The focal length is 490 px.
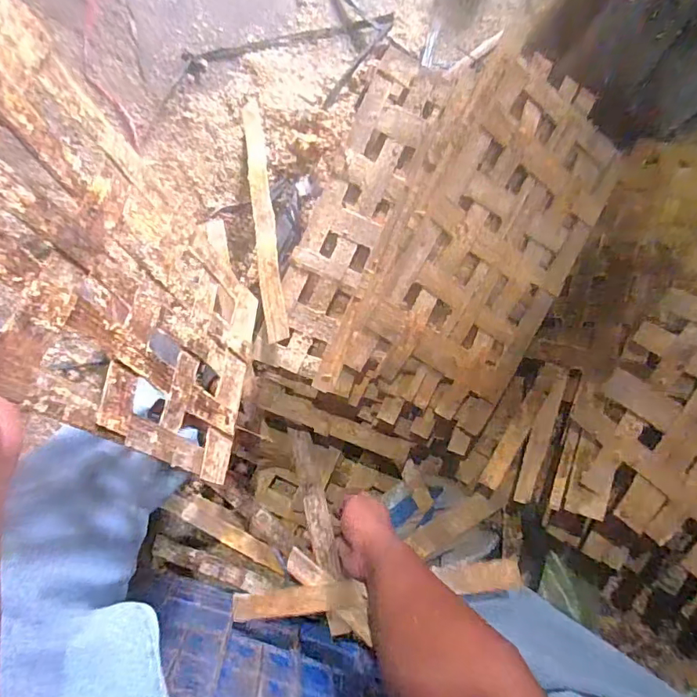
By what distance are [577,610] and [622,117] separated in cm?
74.5

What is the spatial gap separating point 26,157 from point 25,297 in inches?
3.48

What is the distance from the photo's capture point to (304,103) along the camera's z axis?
2.515 feet

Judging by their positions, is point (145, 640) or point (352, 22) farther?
point (352, 22)

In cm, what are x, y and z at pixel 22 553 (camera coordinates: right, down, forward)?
(-24.8, 15.6, 37.2)

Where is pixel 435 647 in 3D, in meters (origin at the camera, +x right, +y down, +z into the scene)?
(0.069, 0.237, 0.388)

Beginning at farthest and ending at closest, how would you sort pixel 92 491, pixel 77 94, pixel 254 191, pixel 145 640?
pixel 254 191 > pixel 92 491 > pixel 145 640 > pixel 77 94

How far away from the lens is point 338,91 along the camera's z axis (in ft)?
2.532

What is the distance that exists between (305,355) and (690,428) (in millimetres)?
483

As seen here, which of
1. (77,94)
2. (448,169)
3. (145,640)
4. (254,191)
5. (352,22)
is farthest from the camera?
(352,22)

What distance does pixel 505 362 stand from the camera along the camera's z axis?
2.159 feet

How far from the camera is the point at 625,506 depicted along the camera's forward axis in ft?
1.965

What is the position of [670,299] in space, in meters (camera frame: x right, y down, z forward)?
(0.431, -0.065, 0.655)

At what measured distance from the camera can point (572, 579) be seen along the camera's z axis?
2.455 ft

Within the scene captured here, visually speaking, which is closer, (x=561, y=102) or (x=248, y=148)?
(x=561, y=102)

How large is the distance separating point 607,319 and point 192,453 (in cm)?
57.7

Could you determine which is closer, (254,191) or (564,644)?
(564,644)

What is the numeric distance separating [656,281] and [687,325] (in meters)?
0.079

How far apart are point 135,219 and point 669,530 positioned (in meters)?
0.662

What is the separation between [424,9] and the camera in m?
0.815

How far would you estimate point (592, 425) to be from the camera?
63.5 centimetres

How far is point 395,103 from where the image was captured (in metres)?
0.644

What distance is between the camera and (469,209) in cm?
62.0
